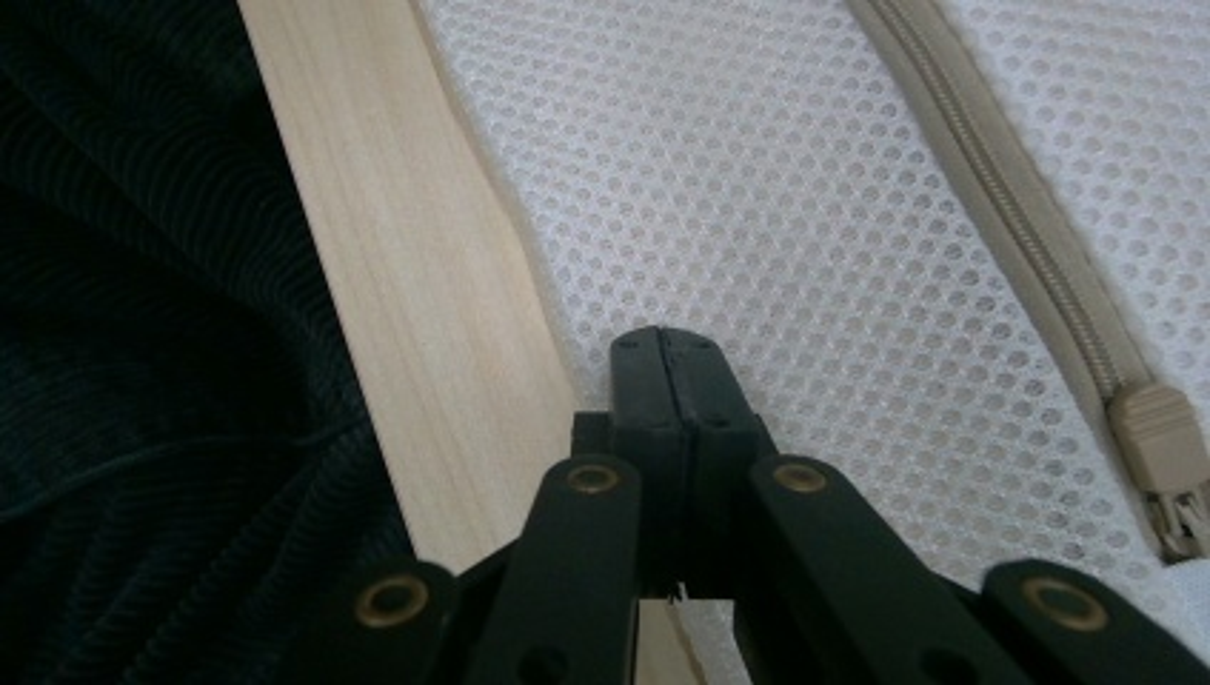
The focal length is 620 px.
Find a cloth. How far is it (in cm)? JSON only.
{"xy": [198, 498], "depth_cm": 14.5}
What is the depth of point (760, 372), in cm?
10.7
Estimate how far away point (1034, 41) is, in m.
0.11
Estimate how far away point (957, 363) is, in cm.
10.6
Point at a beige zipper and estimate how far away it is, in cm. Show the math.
Location: (1137, 406)
Edge pixels: (1013, 286), (1080, 248)
Size in pixels = √((1080 − 1013)² + (286 − 248)²) = 77 px
Physical size ≈ 1.3 cm
Depth = focal length × physical size / size in pixels = 620 × 1.3 / 77 = 10.5 cm
